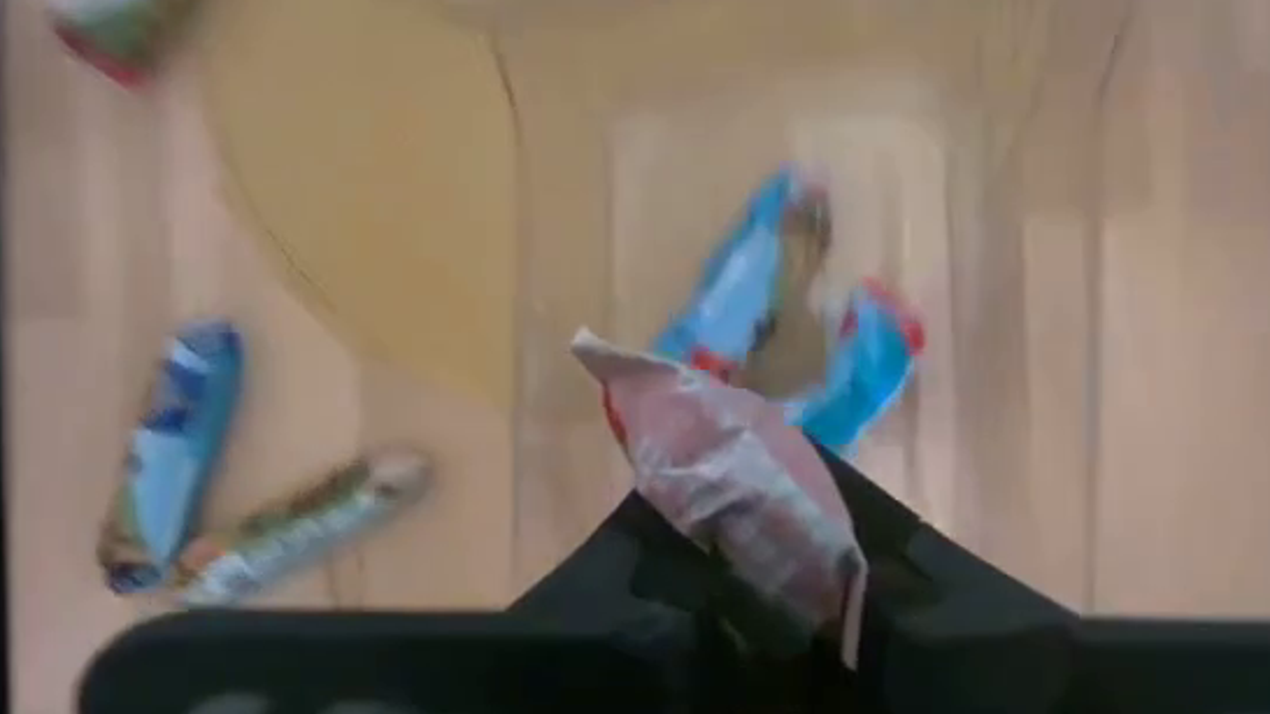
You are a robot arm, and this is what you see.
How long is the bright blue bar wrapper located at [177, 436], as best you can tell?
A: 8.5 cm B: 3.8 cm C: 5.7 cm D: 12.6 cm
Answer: D
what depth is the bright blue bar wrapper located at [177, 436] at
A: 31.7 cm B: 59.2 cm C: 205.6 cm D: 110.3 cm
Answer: A
